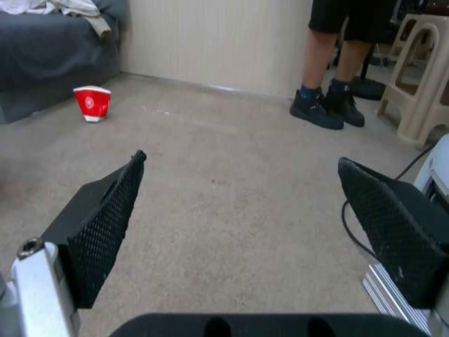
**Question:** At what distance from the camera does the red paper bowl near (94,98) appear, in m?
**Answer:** 0.952 meters

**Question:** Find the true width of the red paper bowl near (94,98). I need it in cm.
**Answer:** 12.4 centimeters

